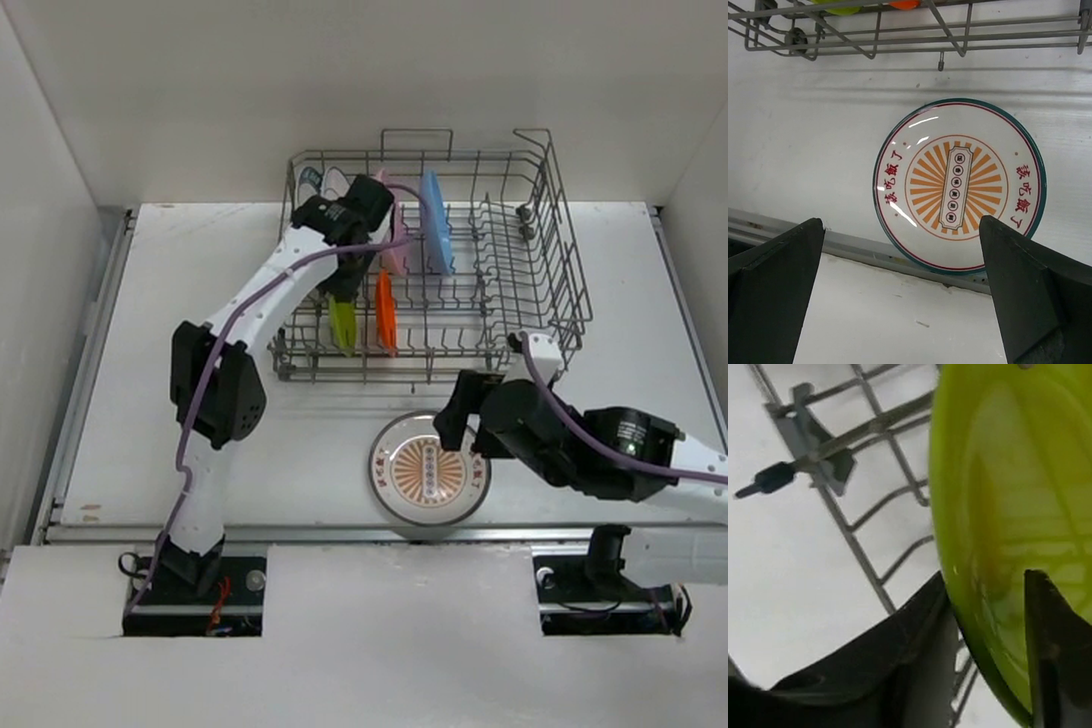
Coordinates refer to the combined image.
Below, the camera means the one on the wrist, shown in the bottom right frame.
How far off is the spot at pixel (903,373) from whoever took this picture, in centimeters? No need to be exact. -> 28 cm.
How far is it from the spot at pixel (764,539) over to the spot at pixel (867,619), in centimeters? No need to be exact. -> 9 cm.
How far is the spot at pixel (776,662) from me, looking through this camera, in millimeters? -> 449 mm.
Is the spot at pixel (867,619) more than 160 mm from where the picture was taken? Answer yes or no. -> Yes.
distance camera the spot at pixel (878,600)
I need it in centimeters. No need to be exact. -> 37 cm.
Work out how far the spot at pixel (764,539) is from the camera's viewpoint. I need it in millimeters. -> 384 mm.
